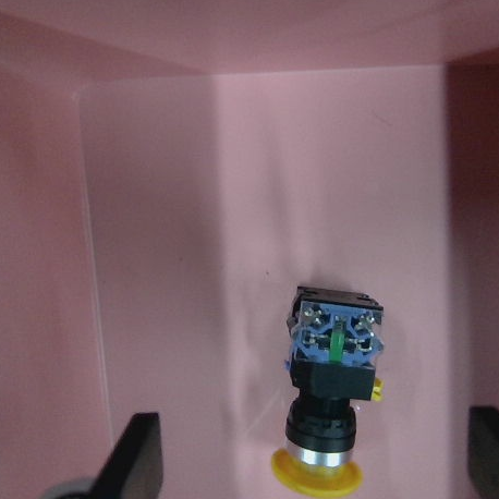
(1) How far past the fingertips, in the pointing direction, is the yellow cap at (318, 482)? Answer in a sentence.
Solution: Counting only the direction the gripper points, the yellow cap at (318, 482) is ahead of the jaw tips by 1.4 inches.
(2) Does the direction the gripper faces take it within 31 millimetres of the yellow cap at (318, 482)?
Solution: No
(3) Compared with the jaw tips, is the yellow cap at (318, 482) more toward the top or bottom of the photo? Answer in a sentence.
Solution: The yellow cap at (318, 482) is nearer the bottom of the photo than the jaw tips.
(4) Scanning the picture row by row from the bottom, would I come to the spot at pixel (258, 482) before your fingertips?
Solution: Yes.
